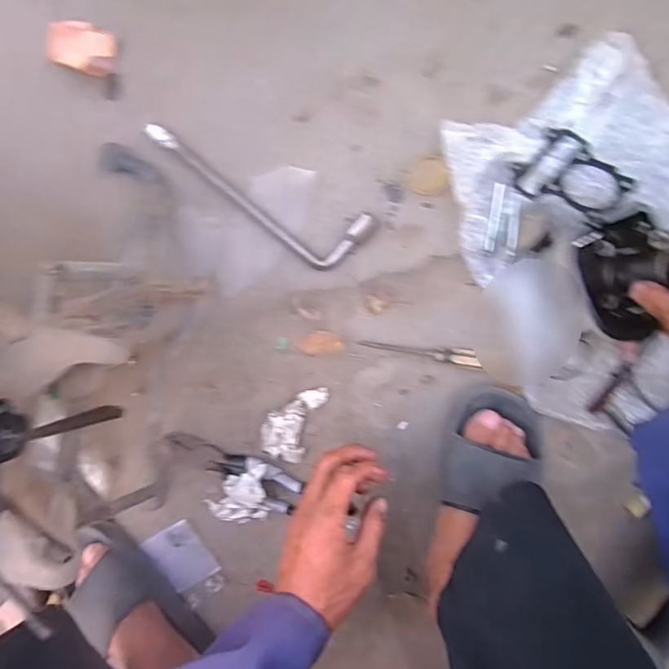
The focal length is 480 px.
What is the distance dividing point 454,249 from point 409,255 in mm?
47

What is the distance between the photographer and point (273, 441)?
1.781 ft

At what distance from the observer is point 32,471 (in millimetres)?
415

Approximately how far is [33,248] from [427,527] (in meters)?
0.570

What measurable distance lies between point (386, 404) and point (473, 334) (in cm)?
12.5

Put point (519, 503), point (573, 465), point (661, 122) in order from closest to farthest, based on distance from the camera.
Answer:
1. point (519, 503)
2. point (661, 122)
3. point (573, 465)

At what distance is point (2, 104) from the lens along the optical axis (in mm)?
537

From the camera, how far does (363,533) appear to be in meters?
0.404

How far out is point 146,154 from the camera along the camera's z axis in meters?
0.507

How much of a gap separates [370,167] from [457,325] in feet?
0.631

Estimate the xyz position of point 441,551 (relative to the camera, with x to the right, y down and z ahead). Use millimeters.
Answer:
(110, 222, 488)

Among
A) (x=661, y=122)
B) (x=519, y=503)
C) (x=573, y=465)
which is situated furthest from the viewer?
(x=573, y=465)

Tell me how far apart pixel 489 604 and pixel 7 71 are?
0.712 meters

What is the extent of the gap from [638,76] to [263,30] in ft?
1.209

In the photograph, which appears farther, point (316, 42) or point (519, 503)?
point (316, 42)

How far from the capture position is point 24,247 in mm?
568

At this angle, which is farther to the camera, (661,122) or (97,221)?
(97,221)

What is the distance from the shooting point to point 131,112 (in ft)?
1.736

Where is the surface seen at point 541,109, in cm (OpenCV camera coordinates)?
(20.3, -22.1, 46.8)

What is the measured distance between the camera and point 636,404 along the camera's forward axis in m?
0.491

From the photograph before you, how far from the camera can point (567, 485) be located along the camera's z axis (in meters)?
0.531

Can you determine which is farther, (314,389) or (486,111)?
(314,389)

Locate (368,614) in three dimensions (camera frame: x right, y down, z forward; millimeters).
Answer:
(40, 332, 564)
